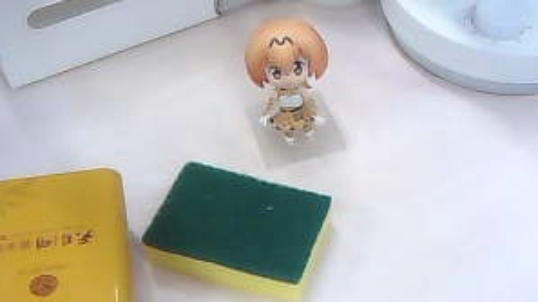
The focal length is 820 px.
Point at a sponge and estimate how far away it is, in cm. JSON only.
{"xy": [225, 228], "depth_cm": 51.9}
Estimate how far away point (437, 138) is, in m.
0.627
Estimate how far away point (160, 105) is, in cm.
63.0
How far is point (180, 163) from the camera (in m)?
0.592
